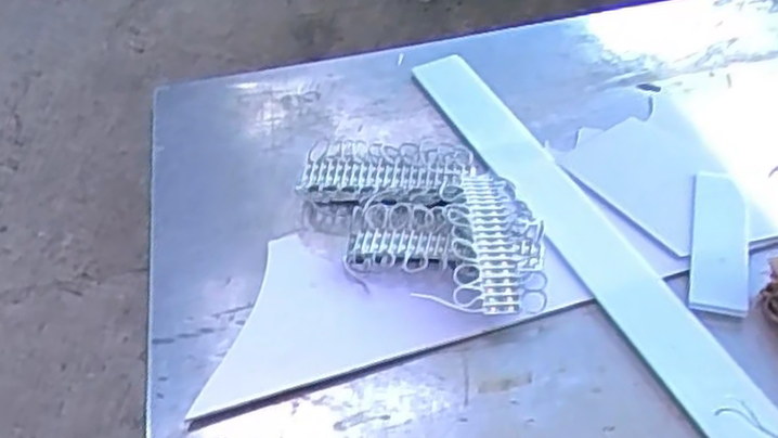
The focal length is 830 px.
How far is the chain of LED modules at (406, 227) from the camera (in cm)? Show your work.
Endpoints: (296, 190), (546, 277)
Physical span ≈ 20.4 cm
Span in the image = √((546 - 296)² + (277 - 190)²) = 265 px
Depth = focal length × physical span / span in the image = 830 × 20.4 / 265 = 63.9 cm
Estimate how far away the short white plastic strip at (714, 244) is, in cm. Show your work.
Endpoints: (725, 174), (717, 313)
Physical span ≈ 10.3 cm
Span in the image = √((725 - 717)² + (313 - 174)²) = 139 px
Depth = focal length × physical span / span in the image = 830 × 10.3 / 139 = 61.5 cm
